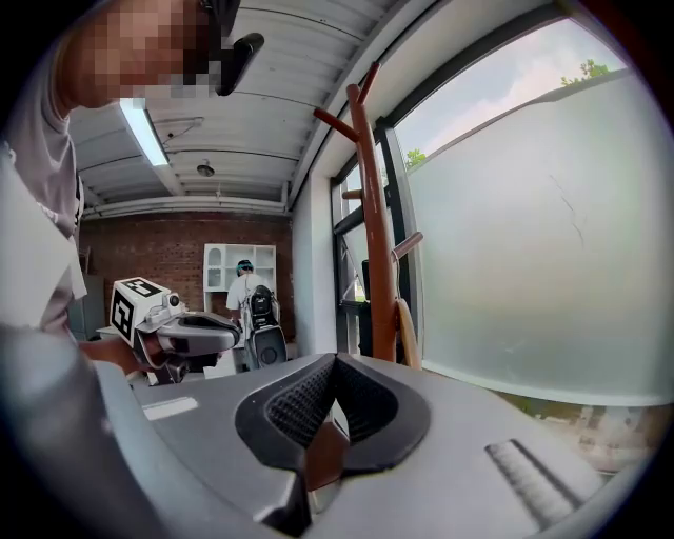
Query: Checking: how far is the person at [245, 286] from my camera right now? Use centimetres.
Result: Roughly 148 cm from the viewpoint.
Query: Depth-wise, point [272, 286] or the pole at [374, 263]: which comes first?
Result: The pole at [374, 263] is closer to the camera.
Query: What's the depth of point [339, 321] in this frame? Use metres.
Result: About 1.67 m.
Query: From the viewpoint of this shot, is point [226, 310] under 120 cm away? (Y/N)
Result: N
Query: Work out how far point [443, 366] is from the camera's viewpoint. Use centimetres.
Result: The camera is 73 cm from point [443, 366].
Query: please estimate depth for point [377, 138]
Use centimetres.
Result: Looks like 108 cm.
